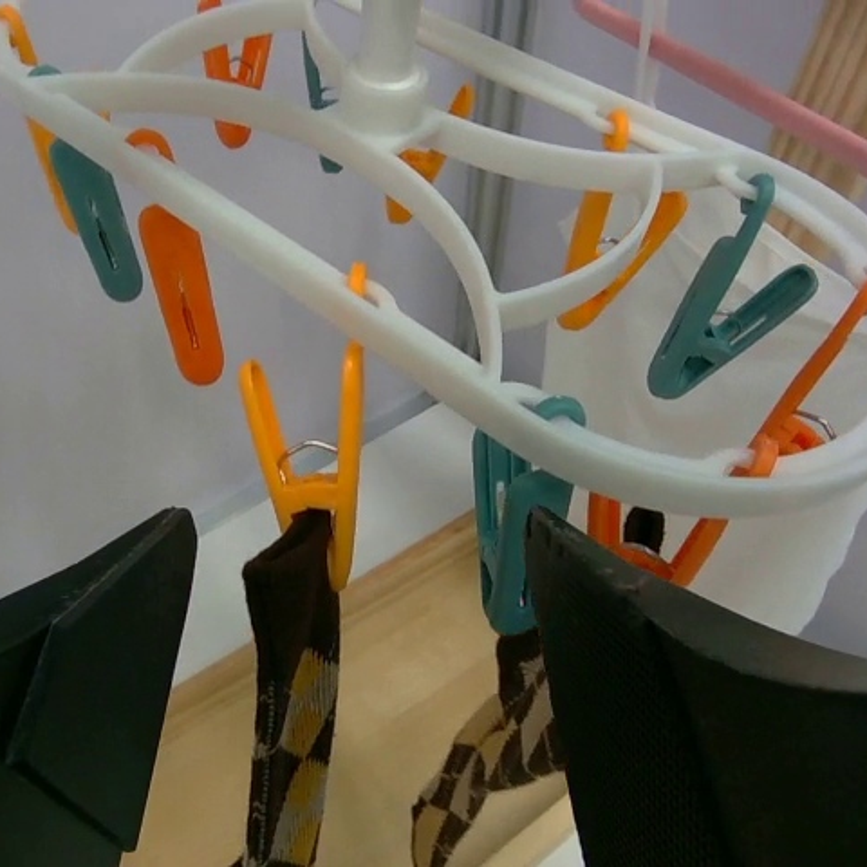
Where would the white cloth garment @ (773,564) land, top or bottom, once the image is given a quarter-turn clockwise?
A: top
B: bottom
B
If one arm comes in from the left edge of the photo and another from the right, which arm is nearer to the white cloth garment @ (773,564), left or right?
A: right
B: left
A
